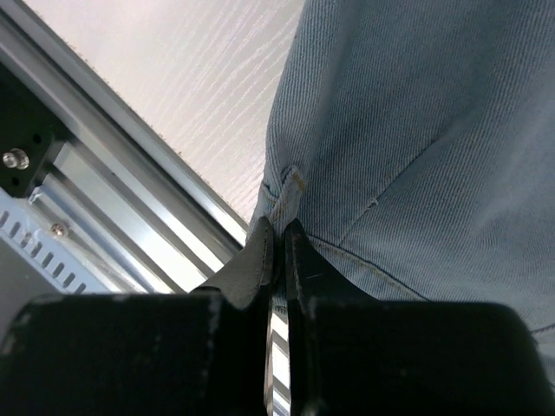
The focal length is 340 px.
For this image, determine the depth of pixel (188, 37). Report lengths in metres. Somewhere near 0.18 metres.
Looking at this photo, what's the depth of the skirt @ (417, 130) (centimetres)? Approximately 15 centimetres.
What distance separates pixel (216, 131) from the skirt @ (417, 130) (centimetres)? It's about 11 centimetres.
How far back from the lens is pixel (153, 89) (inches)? It's about 7 inches away.
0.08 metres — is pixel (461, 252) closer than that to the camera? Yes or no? no
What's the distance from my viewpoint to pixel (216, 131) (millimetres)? Estimated at 187 millimetres.
